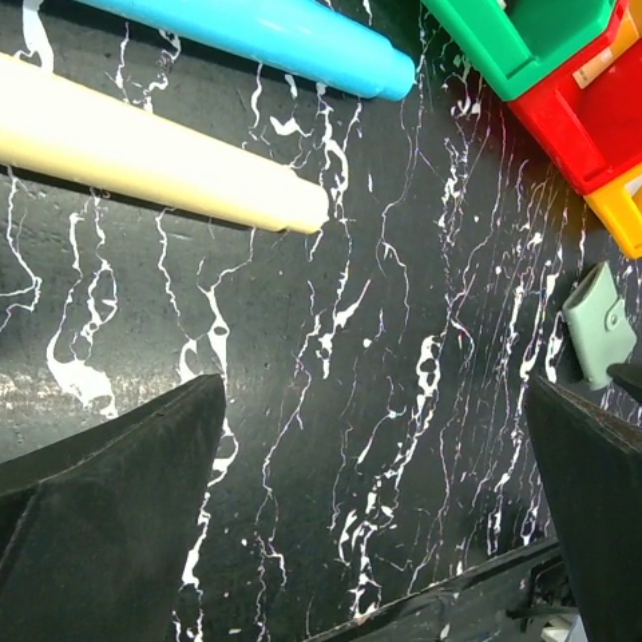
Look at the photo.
Suppose a gust pushed the blue tube near 302,39 rightward in the camera's view. Would that bring it nearer to the cream tube near 30,119 side to side? no
Which half of the photo, right or left, would you crop off to keep the part of the card holder near 602,337? left
If the cream tube near 30,119 were stacked directly on top of the blue tube near 302,39, which way would the cream tube near 30,119 have to shift sideways in the image: right or left? right
